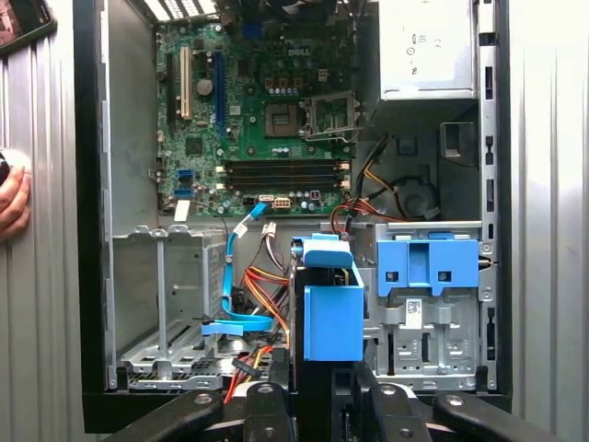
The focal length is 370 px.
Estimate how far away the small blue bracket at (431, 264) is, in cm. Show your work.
Actual size ≈ 8.0 cm
Opposite edges: (378, 264), (478, 264)
Size in the image = 478 − 378 = 100 px
Distance from the camera = focal length × actual size / size in the image = 370 × 8.0 / 100 = 29.6 cm
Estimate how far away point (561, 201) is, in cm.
45.5
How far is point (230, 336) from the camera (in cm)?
41.1
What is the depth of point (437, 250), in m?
0.295
